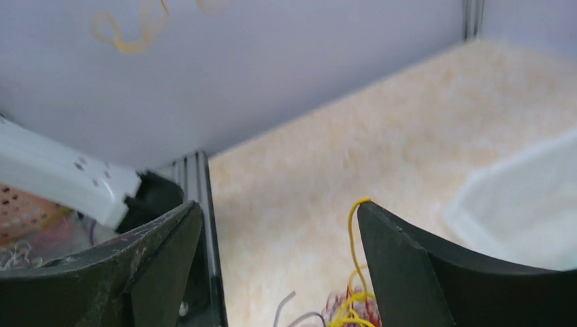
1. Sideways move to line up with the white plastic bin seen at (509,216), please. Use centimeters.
right by 26.9 cm
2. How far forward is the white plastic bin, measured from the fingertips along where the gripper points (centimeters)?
about 9.7 cm
